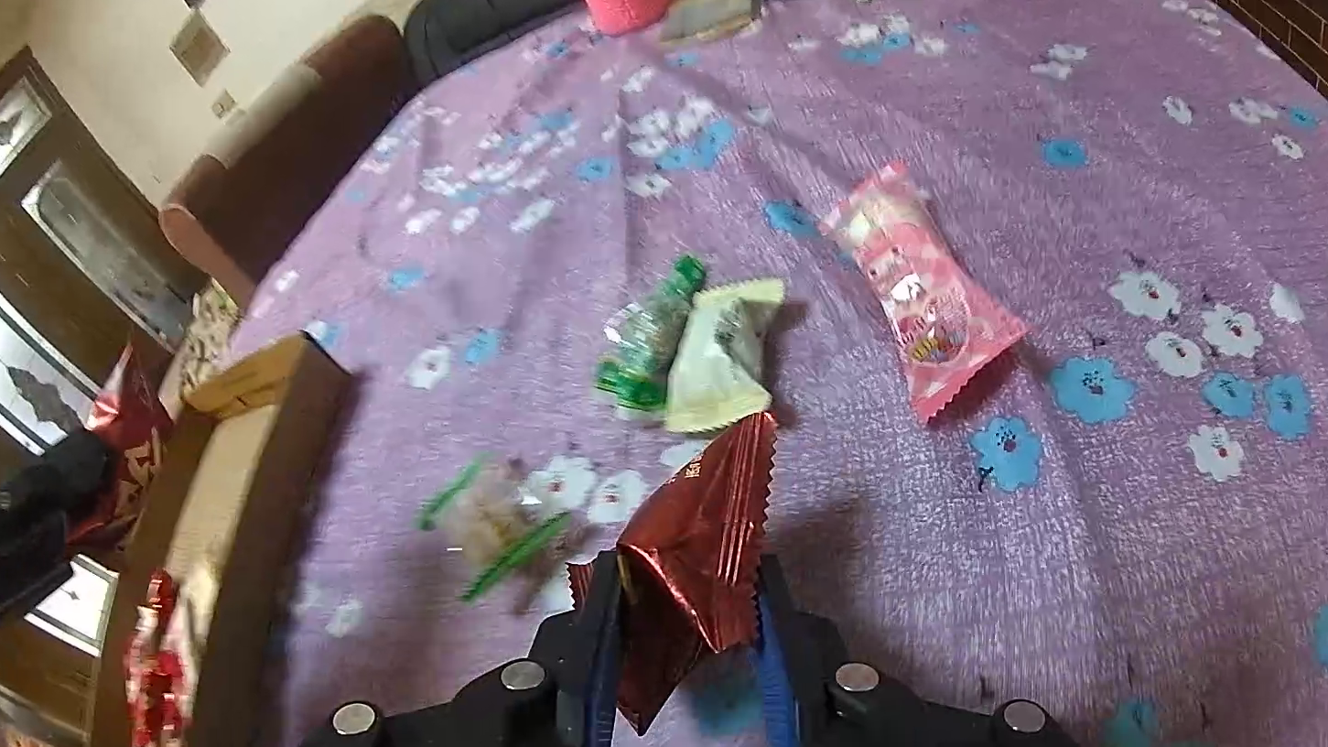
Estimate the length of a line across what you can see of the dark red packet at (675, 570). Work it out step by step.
Physical size ≈ 2.8 cm
Edge pixels: (618, 565), (755, 578)
Apparent size = sqrt((755 - 618)^2 + (578 - 565)^2) = 138 px
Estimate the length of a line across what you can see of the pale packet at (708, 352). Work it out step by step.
Physical size ≈ 2.8 cm
Edge pixels: (677, 349), (765, 360)
Apparent size = sqrt((765 - 677)^2 + (360 - 349)^2) = 89 px
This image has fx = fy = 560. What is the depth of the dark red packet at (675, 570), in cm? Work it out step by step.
Depth = focal length * physical size / apparent size = 560 * 2.8 / 138 = 11.4 cm
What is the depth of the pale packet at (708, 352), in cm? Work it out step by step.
Depth = focal length * physical size / apparent size = 560 * 2.8 / 89 = 17.6 cm
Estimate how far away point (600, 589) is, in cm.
10.2
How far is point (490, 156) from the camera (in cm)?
36.5
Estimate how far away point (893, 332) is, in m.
0.152
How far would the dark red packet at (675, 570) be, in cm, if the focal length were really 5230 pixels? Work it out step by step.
Depth = focal length * physical size / apparent size = 5230 * 2.8 / 138 = 106.1 cm
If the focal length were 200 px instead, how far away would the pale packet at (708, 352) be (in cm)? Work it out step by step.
Depth = focal length * physical size / apparent size = 200 * 2.8 / 89 = 6.3 cm
